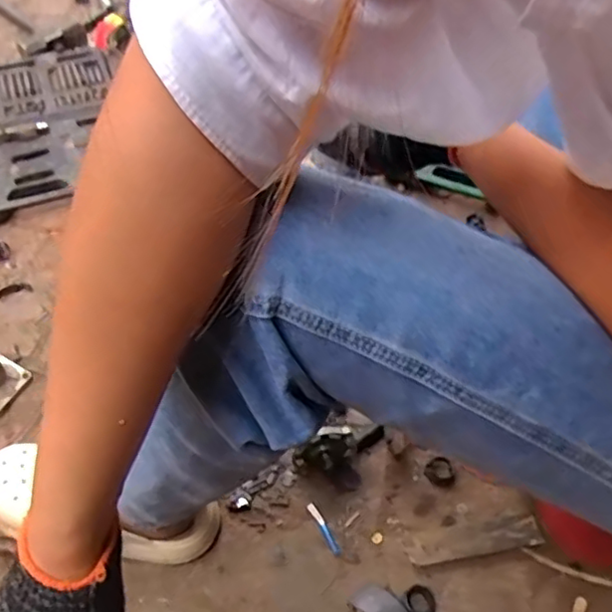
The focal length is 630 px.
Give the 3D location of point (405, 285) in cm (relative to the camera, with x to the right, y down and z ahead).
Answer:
(4.9, -1.0, 31.3)

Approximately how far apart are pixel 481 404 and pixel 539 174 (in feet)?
0.487

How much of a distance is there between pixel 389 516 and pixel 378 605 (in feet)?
0.318

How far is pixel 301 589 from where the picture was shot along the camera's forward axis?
0.638 m

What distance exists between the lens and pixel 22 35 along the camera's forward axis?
1.155 m

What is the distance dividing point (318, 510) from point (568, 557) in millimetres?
264

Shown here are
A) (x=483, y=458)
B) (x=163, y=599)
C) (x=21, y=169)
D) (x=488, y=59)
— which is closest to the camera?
(x=488, y=59)

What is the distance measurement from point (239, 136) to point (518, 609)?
57.7 cm

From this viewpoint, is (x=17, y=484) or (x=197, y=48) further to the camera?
(x=17, y=484)

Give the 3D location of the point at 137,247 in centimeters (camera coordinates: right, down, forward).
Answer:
(-6.8, -2.4, 25.0)

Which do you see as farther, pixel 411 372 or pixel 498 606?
pixel 498 606

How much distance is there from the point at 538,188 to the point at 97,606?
1.093 feet

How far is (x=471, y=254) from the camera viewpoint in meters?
0.338

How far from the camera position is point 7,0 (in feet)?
4.016

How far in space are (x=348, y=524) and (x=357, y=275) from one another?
452mm

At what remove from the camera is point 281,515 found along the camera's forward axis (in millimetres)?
685

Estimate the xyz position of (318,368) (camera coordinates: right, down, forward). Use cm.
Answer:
(0.7, 3.4, 34.2)

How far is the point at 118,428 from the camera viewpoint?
0.278 metres

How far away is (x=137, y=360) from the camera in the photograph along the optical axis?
0.272 meters

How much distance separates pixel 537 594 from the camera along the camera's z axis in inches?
25.02

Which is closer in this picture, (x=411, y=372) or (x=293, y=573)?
(x=411, y=372)

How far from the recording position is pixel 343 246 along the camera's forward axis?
1.012 feet

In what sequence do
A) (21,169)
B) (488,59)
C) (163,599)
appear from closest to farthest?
1. (488,59)
2. (163,599)
3. (21,169)
